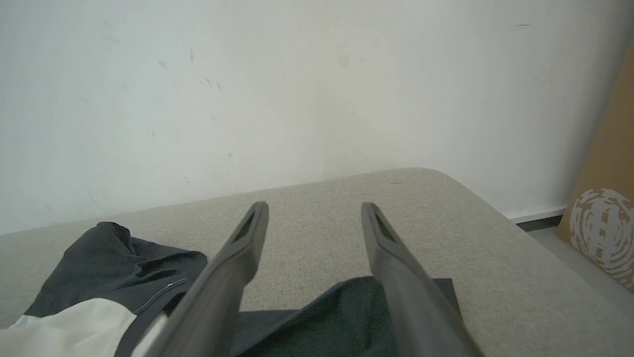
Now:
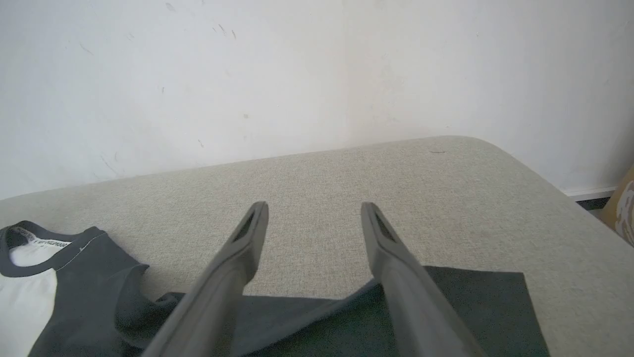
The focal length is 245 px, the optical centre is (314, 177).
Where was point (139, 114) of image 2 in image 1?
[129, 155]
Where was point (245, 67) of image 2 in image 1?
[229, 113]
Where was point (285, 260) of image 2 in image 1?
[261, 280]
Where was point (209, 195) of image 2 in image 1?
[195, 228]
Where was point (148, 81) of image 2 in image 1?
[140, 125]
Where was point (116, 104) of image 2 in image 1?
[107, 146]
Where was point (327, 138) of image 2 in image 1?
[305, 172]
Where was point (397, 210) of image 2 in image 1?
[358, 234]
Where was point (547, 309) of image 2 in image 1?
[471, 307]
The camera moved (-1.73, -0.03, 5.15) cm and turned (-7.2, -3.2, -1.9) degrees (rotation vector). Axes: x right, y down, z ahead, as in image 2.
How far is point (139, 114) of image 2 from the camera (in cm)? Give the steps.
Match in image 1: (129, 155)
Lens distortion: small
Corrected for the turn = (129, 155) rotated by (7.2, 3.2, 1.9) degrees = (147, 119)
Disparity in x = 147 − 139 = 8 px, too small to triangulate
Estimated depth ≈ 53.1 cm
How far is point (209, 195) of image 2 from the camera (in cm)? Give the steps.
Match in image 1: (195, 228)
Lens distortion: small
Corrected for the turn = (195, 228) rotated by (7.2, 3.2, 1.9) degrees = (212, 192)
Disparity in x = 212 − 209 = 3 px, too small to triangulate
Estimated depth ≈ 33.2 cm
